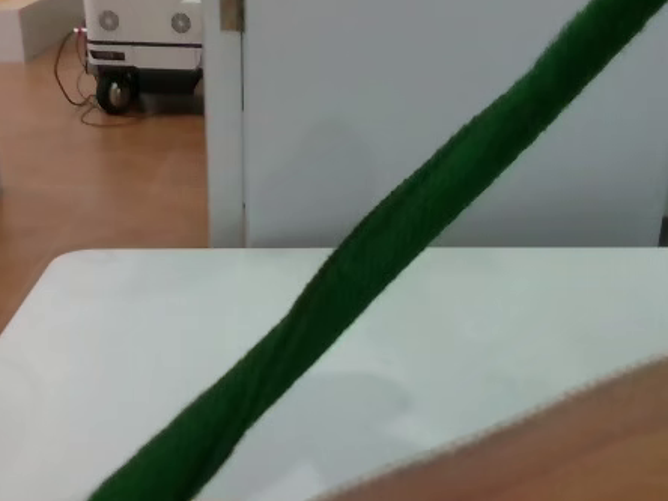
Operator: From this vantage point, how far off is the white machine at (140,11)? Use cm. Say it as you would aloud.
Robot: three hundred seventy-six centimetres
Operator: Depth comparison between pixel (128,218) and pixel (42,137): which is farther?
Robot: pixel (42,137)
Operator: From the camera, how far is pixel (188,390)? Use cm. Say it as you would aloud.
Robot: sixty-five centimetres
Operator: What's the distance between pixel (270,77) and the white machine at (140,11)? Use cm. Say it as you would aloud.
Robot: three hundred eight centimetres
